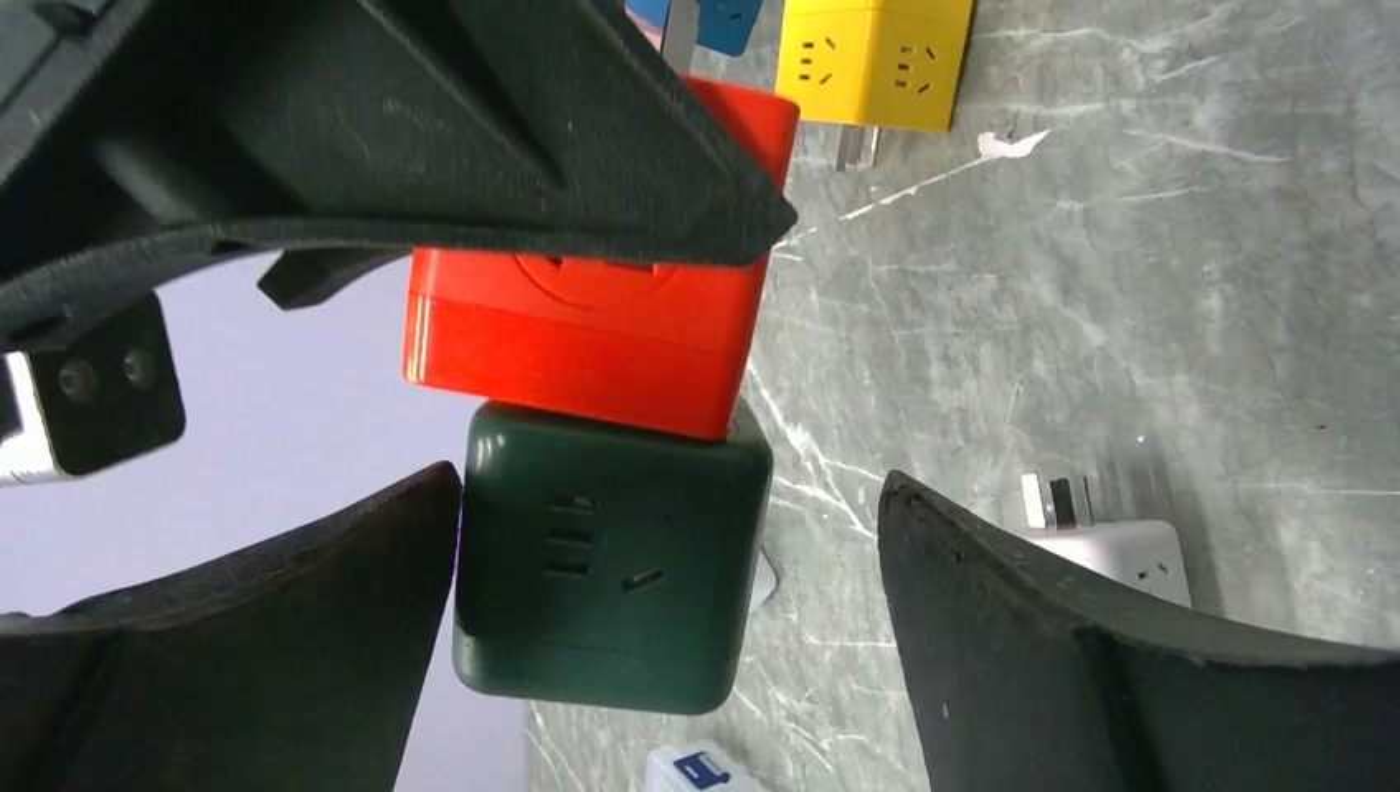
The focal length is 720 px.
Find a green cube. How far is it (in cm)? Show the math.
Pixel: (610, 510)
Edges: (461, 539), (754, 560)
Apparent span = √((754 − 461)² + (560 − 539)²) = 294 px
True span ≈ 5.4 cm
Depth = focal length × true span / apparent span = 720 × 5.4 / 294 = 13.2 cm
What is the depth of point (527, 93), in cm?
10.5
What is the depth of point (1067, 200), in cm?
27.7
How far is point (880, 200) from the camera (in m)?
0.353
